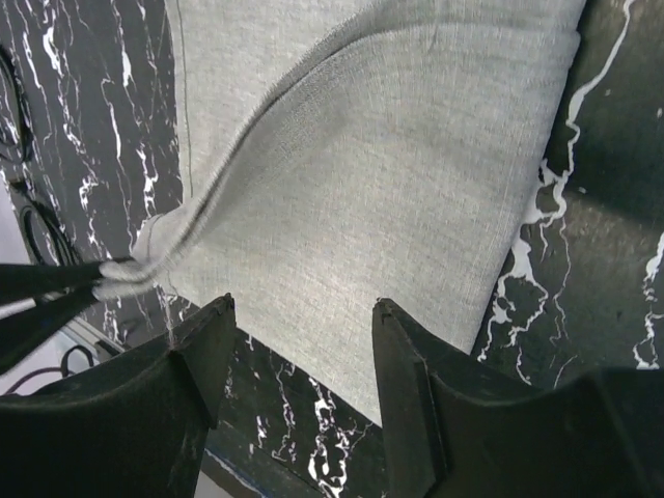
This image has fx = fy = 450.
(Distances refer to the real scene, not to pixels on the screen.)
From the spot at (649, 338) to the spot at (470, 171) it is 0.11 metres.
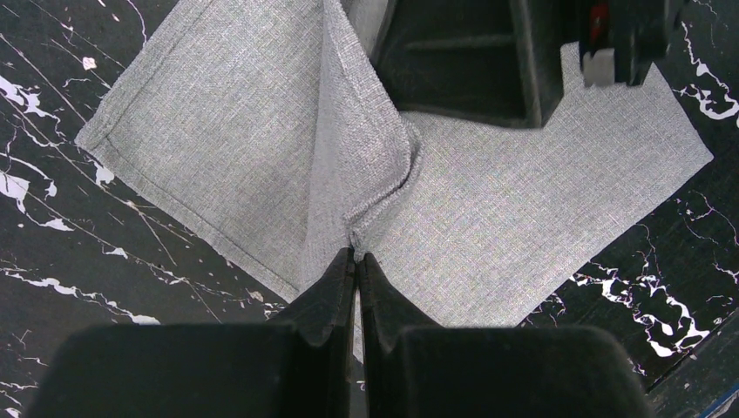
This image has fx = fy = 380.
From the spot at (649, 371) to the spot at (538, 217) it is 0.19 metres.
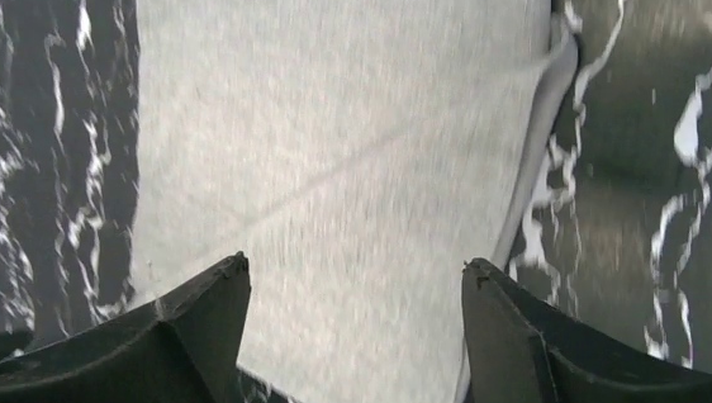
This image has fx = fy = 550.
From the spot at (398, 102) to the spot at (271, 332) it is 0.17 metres.
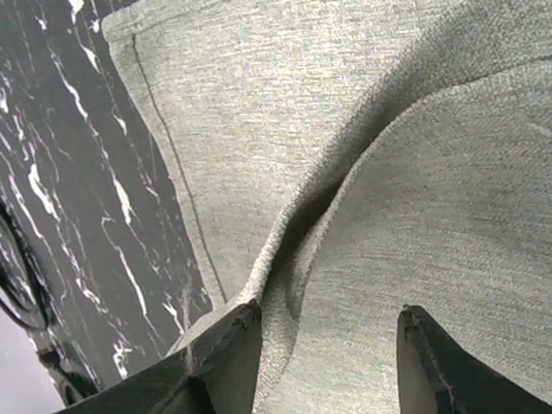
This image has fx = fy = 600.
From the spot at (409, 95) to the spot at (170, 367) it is 0.10 metres.
